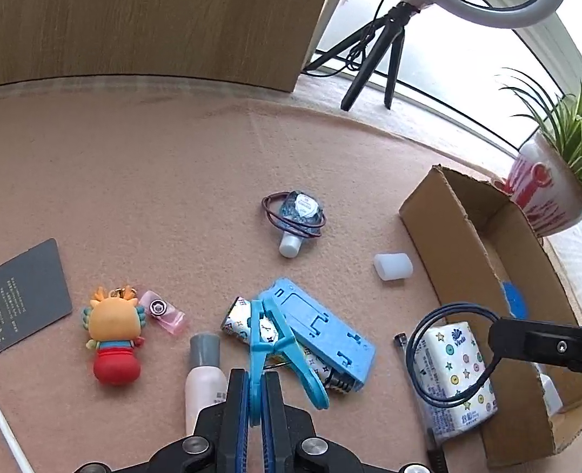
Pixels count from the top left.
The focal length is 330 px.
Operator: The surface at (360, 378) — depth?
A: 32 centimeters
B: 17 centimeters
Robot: B
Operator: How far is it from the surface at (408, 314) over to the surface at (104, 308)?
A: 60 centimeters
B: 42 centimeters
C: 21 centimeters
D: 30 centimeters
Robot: C
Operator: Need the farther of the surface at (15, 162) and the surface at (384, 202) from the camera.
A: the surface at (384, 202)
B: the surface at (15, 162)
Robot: A
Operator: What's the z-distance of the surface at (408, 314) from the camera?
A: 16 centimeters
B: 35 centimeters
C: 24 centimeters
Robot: C
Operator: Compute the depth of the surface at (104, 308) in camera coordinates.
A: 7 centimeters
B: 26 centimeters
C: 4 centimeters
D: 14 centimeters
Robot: D
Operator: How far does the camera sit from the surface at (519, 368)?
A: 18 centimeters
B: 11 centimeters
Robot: A
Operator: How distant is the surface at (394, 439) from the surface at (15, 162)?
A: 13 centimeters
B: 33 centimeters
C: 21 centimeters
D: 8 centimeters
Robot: B
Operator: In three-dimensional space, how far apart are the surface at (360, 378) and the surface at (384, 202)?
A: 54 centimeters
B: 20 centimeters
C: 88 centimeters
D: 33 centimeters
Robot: B
